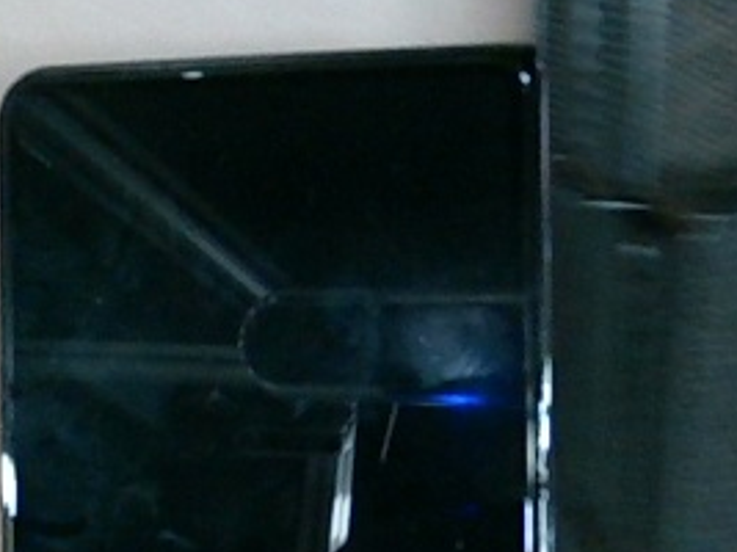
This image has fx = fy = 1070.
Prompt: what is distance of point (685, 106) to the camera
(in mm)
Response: 346 millimeters

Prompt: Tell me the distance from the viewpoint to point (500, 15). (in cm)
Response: 33.5 centimeters

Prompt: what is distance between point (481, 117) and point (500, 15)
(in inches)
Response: 8.7 inches

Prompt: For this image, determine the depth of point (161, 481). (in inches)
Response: 5.0 inches

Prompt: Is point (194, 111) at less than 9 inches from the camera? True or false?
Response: true

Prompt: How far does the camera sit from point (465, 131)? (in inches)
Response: 4.9 inches

